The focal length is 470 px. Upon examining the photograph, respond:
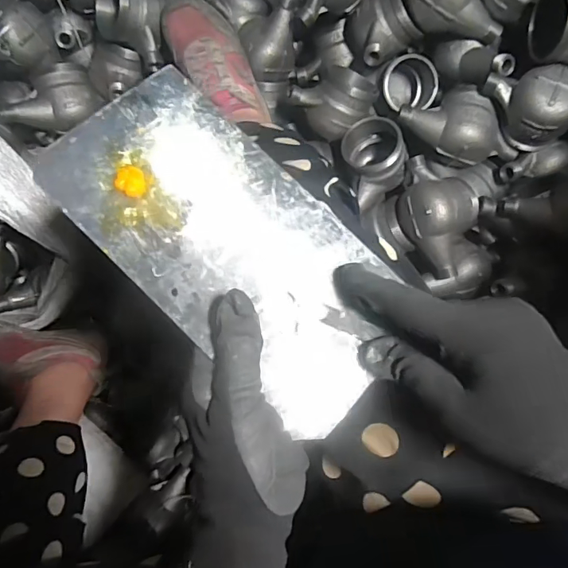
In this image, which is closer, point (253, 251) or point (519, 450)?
point (519, 450)

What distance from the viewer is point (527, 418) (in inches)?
8.39

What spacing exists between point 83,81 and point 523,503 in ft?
2.353

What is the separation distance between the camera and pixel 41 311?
65.7cm

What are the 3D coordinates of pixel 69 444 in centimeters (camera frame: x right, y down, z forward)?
(-25.2, 18.8, 55.2)

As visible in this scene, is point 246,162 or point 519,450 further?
point 246,162

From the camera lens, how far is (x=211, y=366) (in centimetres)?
26.4

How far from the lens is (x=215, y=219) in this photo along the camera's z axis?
291 millimetres

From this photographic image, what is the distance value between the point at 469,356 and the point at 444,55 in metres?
0.546

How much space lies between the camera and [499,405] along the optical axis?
0.216 metres

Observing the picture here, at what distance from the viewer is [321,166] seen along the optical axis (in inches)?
15.15

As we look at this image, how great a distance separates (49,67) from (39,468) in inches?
20.20

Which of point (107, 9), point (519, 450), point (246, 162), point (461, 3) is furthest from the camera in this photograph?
point (107, 9)

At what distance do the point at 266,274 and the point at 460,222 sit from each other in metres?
0.394

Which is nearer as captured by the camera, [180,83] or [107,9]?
[180,83]

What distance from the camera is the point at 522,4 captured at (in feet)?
1.851

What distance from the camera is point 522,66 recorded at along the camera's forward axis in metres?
0.583

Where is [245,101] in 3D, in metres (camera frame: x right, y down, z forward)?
(-0.049, -0.234, 0.602)

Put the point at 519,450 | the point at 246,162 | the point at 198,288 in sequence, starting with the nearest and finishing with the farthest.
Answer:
1. the point at 519,450
2. the point at 198,288
3. the point at 246,162

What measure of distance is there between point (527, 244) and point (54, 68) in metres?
0.683

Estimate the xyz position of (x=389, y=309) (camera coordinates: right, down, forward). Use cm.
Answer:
(5.6, 1.3, 25.1)

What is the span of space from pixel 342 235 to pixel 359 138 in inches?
14.92

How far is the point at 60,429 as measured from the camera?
0.556 meters
